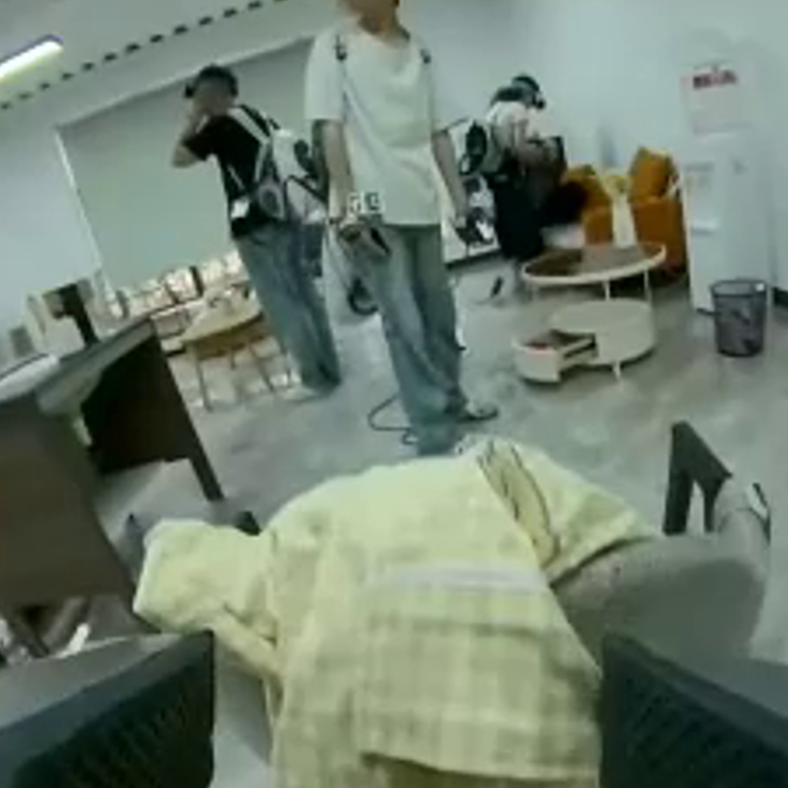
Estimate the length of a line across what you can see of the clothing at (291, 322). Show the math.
True size ~ 79.8 cm
Opposite edges: (272, 225), (304, 383)
Size in pixels = sqrt((304 - 272)**2 + (383 - 225)**2) = 161 px
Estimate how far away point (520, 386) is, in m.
2.157
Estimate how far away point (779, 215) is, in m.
2.034
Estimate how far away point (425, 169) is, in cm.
160.6
